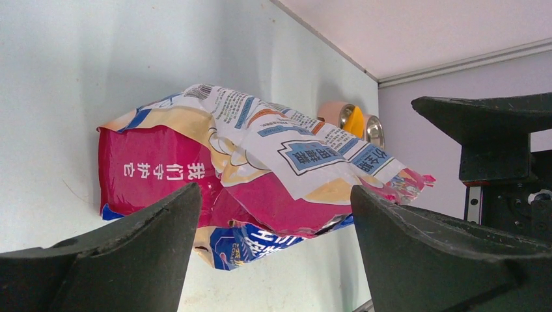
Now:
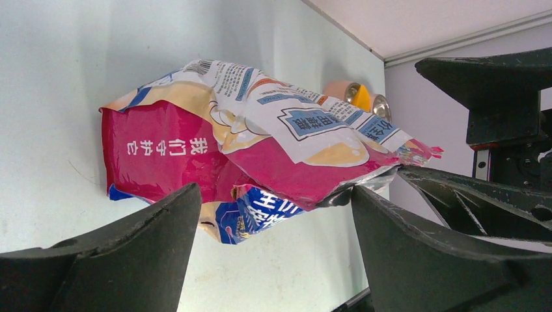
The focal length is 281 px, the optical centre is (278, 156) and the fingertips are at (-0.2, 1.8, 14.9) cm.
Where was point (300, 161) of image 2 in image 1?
[299, 198]
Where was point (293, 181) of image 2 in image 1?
[292, 218]
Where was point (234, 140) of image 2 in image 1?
[234, 172]
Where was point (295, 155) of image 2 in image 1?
[294, 191]
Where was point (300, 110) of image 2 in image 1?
[299, 142]
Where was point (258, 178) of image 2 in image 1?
[258, 215]
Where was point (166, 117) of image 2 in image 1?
[165, 142]
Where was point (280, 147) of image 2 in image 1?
[280, 183]
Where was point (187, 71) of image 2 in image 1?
[187, 95]
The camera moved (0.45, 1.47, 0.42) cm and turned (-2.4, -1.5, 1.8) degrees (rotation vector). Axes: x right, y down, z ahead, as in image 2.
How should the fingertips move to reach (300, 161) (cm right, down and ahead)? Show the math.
Match in image 1: (299, 198)
Lens distortion: small
Corrected for the turn = (299, 198) rotated by (2.4, 1.5, -1.8) degrees = (307, 185)
Parallax in y = 185 - 161 = 24 px
Pixels from centre = 185 - 156 = 29 px
Depth = (focal length × move down - pixels from centre × move ahead) / parallax = (281 × 1.47 - 29 × 0.42) / 24 = (413.07 - 12.18) / 24 = 400.89 / 24 = 16.7 cm
Right of the camera = (x - centre x) × depth / focal length = (300 - 278) × 16.7 / 281 = 1.3 cm
Down from the camera = (y - centre y) × depth / focal length = (161 - 156) × 16.7 / 281 = 0.3 cm
From the fingertips = (right, down, depth) - fingertips = (1.3, 0.3, 16.7) - (-0.2, 1.8, 14.9) = (1.5, -1.5, 1.8) cm
Would closing now pinch that exact spot? no
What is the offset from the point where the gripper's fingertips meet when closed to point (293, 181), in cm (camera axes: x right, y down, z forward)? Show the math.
Match in image 1: (292, 218)
Lens distortion: small
Corrected for the turn = (292, 218) rotated by (2.4, 1.5, -1.8) degrees = (301, 205)
Parallax in y = 205 - 181 = 24 px
Pixels from centre = 205 - 156 = 49 px
Depth = (focal length × move down - pixels from centre × move ahead) / parallax = (281 × 1.47 - 49 × 0.42) / 24 = (413.07 - 20.58) / 24 = 392.49 / 24 = 16.4 cm
Right of the camera = (x - centre x) × depth / focal length = (293 - 278) × 16.4 / 281 = 0.9 cm
Down from the camera = (y - centre y) × depth / focal length = (181 - 156) × 16.4 / 281 = 1.5 cm
From the fingertips = (right, down, depth) - fingertips = (0.9, 1.5, 16.4) - (-0.2, 1.8, 14.9) = (1.1, -0.3, 1.5) cm
Would closing now pinch that exact spot? maybe
